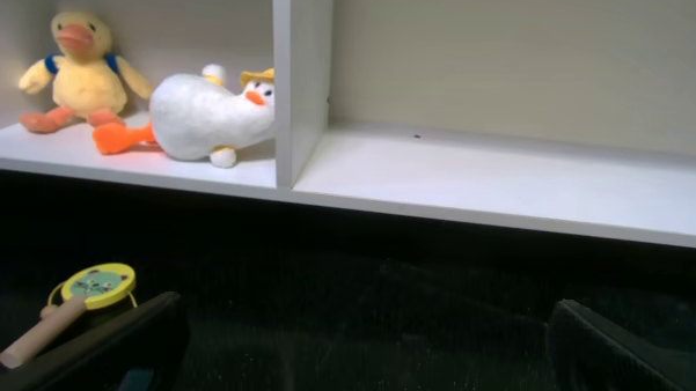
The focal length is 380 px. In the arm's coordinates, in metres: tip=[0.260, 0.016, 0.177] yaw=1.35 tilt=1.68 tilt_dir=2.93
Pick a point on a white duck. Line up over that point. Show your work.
White duck: at (210, 120)
Going straight down, the gripper lands: below the picture
Gap right in the picture ~ -0.146 m
Gap up in the picture ~ 0.215 m
Picture right, in the arm's axes = (cos(yaw), sin(yaw)) = (cos(1.35), sin(1.35)) = (0.219, 0.976)
Picture up, in the arm's axes = (-sin(yaw), cos(yaw)) = (-0.976, 0.219)
Move = gap right * picture right + gap up * picture up = -0.146 * (0.219, 0.976) + 0.215 * (-0.976, 0.219) = (-0.242, -0.095) m
Target = tip + move = (0.260, 0.016) + (-0.242, -0.095) = (0.018, -0.079) m
Length of the move = sqrt((-0.242)**2 + (-0.095)**2) = 0.260 m
Already lined up (within 0.02 m)? 0.260 >= 0.02, so no
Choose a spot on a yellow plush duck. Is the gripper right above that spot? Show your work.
Yellow plush duck: at (86, 68)
Going straight down, the gripper lands: below the picture
Gap right in the picture ~ -0.311 m
Gap up in the picture ~ 0.299 m
Picture right, in the arm's axes = (cos(yaw), sin(yaw)) = (cos(1.35), sin(1.35)) = (0.219, 0.976)
Picture up, in the arm's axes = (-sin(yaw), cos(yaw)) = (-0.976, 0.219)
Move = gap right * picture right + gap up * picture up = -0.311 * (0.219, 0.976) + 0.299 * (-0.976, 0.219) = (-0.360, -0.238) m
Target = tip + move = (0.260, 0.016) + (-0.360, -0.238) = (-0.100, -0.222) m
Length of the move = sqrt((-0.360)**2 + (-0.238)**2) = 0.432 m
Lined up (within 0.02 m)? 0.432 >= 0.02, so no
